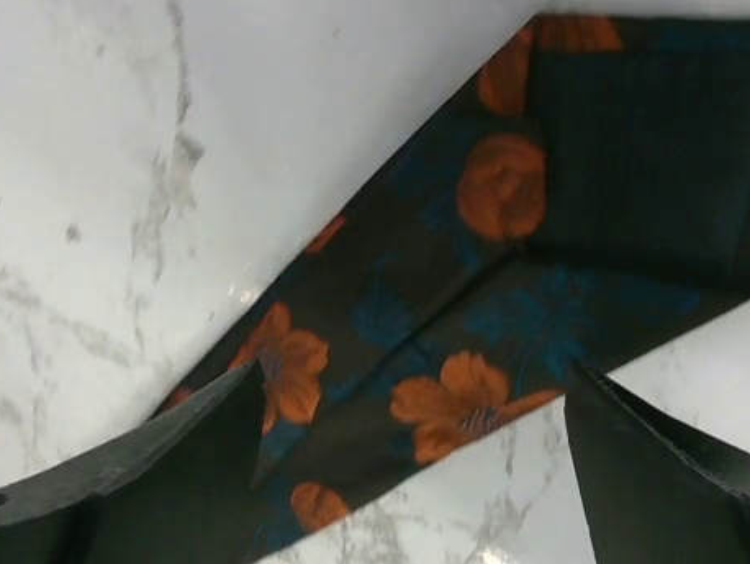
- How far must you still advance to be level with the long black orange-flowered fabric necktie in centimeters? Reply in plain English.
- Something like 2.8 cm.
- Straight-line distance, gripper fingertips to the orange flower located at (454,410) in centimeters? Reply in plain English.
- 3.5 cm away.
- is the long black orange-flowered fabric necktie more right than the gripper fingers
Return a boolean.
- True
